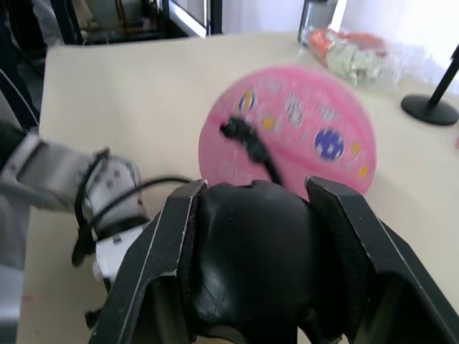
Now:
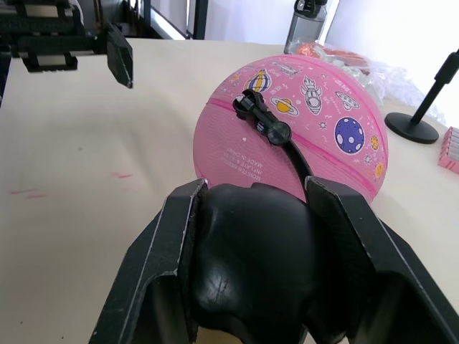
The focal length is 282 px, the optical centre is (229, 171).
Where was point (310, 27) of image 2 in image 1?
[322, 12]
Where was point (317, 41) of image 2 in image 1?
[330, 27]
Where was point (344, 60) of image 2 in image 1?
[359, 43]
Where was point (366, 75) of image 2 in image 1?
[381, 57]
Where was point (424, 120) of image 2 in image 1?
[444, 99]
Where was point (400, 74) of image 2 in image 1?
[417, 54]
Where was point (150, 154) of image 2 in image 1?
[166, 161]
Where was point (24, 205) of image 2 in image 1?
[65, 214]
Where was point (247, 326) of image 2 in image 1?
on the gripper
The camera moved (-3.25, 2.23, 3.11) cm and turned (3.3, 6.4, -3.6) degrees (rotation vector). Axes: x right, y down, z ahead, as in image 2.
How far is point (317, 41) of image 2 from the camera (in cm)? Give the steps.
Match in image 1: (330, 27)
Lens distortion: small
With the camera's turn undone = (330, 27) rotated by (-3.3, -6.4, 3.6) degrees = (301, 57)
Shift in x = 301 - 317 = -16 px
Pixels from centre = 301 - 229 = 72 px
Depth = (focal length * move right - pixels from centre * move ahead) / shift = (282 * (-3.25) - 72 * 3.11) / (-16) = (-916.5 - 223.92) / (-16) = -1140.42 / (-16) = 71.3 cm
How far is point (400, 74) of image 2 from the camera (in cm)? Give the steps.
Match in image 1: (417, 54)
Lens distortion: small
With the camera's turn undone = (417, 54) rotated by (-3.3, -6.4, 3.6) degrees = (377, 89)
Shift in x = 377 - 400 = -23 px
Pixels from centre = 377 - 229 = 148 px
Depth = (focal length * move right - pixels from centre * move ahead) / shift = (282 * (-3.25) - 148 * 3.11) / (-23) = (-916.5 - 460.28) / (-23) = -1376.78 / (-23) = 59.9 cm
